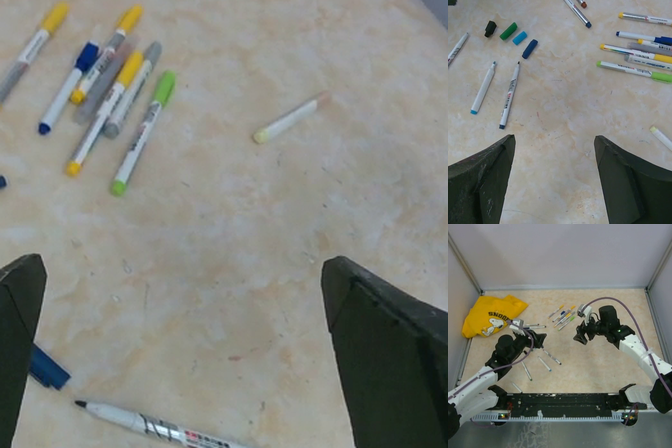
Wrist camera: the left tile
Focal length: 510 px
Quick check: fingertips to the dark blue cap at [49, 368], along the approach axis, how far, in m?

Still 0.03 m.

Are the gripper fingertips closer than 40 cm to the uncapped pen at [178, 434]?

Yes.

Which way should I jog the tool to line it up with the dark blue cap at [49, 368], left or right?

Left!

